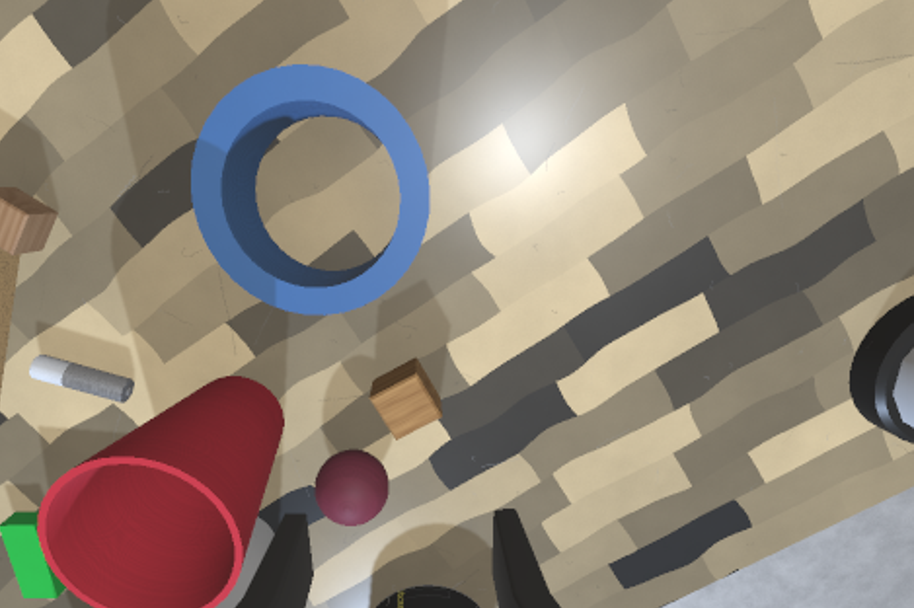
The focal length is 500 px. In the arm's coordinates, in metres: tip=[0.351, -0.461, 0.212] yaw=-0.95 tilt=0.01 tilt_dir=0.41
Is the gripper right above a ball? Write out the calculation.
Ball: at (351, 488)
Where the gripper would land: (408, 357)
Error right in the image: about -0.032 m
Error up in the image: about -0.061 m
Image right, in the arm's axes = (cos(yaw), sin(yaw)) = (cos(-0.95), sin(-0.95)) = (0.582, -0.813)
Image up, in the arm's axes = (-sin(yaw), cos(yaw)) = (0.813, 0.582)
Move = error right * image right + error up * image up = -0.032 * (0.582, -0.813) + (-0.061) * (0.813, 0.582) = (-0.068, -0.009) m
New position = tip + move = (0.351, -0.461) + (-0.068, -0.009) = (0.283, -0.470) m
Length of the move = sqrt((-0.068)^2 + (-0.009)^2) = 0.069 m
Lined up (within 0.02 m)? 0.069 >= 0.02, so no
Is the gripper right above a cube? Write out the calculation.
Cube: at (406, 398)
Where the gripper would land: (408, 357)
Error right in the image: about -0.002 m
Error up in the image: about -0.013 m
Image right, in the arm's axes = (cos(yaw), sin(yaw)) = (cos(-0.95), sin(-0.95)) = (0.582, -0.813)
Image up, in the arm's axes = (-sin(yaw), cos(yaw)) = (0.813, 0.582)
Move = error right * image right + error up * image up = -0.002 * (0.582, -0.813) + (-0.013) * (0.813, 0.582) = (-0.012, -0.006) m
New position = tip + move = (0.351, -0.461) + (-0.012, -0.006) = (0.339, -0.467) m
Length of the move = sqrt((-0.012)^2 + (-0.006)^2) = 0.013 m
Lined up (within 0.02 m)? 0.013 < 0.02, so yes
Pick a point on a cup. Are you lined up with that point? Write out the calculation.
Cup: at (158, 519)
Where the gripper would land: (408, 357)
Error right in the image: about -0.124 m
Error up in the image: about -0.059 m
Image right, in the arm's axes = (cos(yaw), sin(yaw)) = (cos(-0.95), sin(-0.95)) = (0.582, -0.813)
Image up, in the arm's axes = (-sin(yaw), cos(yaw)) = (0.813, 0.582)
Move = error right * image right + error up * image up = -0.124 * (0.582, -0.813) + (-0.059) * (0.813, 0.582) = (-0.120, 0.066) m
New position = tip + move = (0.351, -0.461) + (-0.120, 0.066) = (0.231, -0.395) m
Length of the move = sqrt((-0.120)^2 + 0.066^2) = 0.137 m
Lined up (within 0.02 m)? 0.137 >= 0.02, so no
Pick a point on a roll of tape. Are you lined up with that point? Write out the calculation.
Roll of tape: at (236, 178)
Where the gripper would land: (408, 357)
Error right in the image: about -0.075 m
Error up in the image: about 0.098 m
Image right, in the arm's axes = (cos(yaw), sin(yaw)) = (cos(-0.95), sin(-0.95)) = (0.582, -0.813)
Image up, in the arm's axes = (-sin(yaw), cos(yaw)) = (0.813, 0.582)
Move = error right * image right + error up * image up = -0.075 * (0.582, -0.813) + 0.098 * (0.813, 0.582) = (0.036, 0.118) m
New position = tip + move = (0.351, -0.461) + (0.036, 0.118) = (0.387, -0.343) m
Length of the move = sqrt(0.036^2 + 0.118^2) = 0.123 m
Lined up (within 0.02 m)? 0.123 >= 0.02, so no
